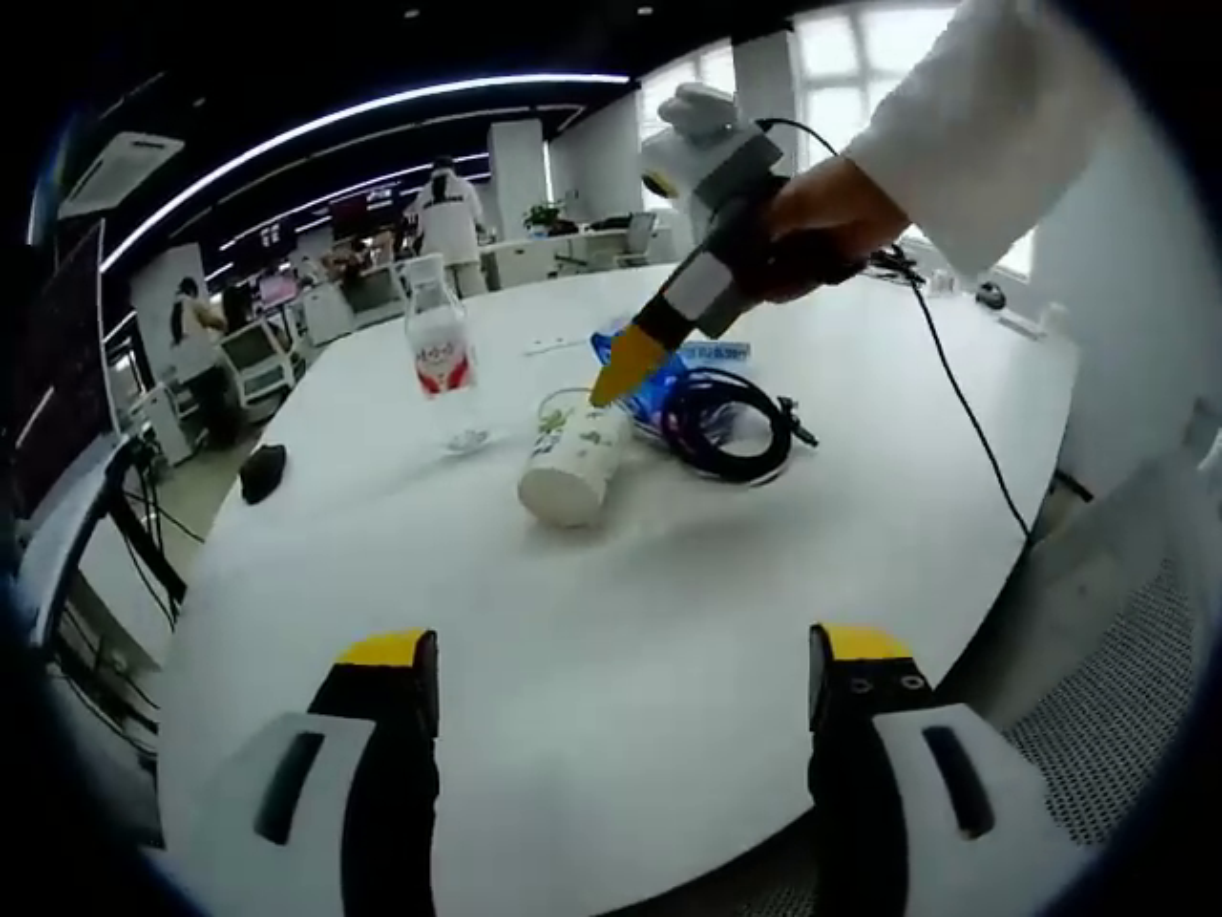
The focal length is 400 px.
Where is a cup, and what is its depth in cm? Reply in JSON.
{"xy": [579, 438], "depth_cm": 25.2}
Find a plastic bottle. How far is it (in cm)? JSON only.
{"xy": [434, 319], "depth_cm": 28.1}
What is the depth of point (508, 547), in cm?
25.3
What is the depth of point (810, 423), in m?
0.35
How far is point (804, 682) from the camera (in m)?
0.16
